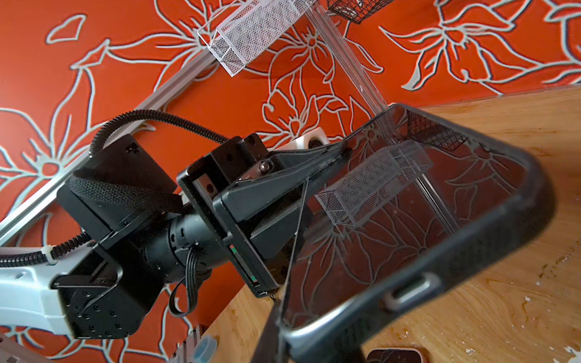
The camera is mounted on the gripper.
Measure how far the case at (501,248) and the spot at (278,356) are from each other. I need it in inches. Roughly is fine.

approx. 2 inches

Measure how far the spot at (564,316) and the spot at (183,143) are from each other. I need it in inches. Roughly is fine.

approx. 28 inches

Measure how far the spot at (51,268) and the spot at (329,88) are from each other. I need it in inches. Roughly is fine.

approx. 28 inches

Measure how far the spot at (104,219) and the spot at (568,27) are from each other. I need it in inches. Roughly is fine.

approx. 24 inches

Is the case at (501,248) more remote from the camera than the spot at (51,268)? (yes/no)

no

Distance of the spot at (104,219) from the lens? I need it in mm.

approx. 222 millimetres

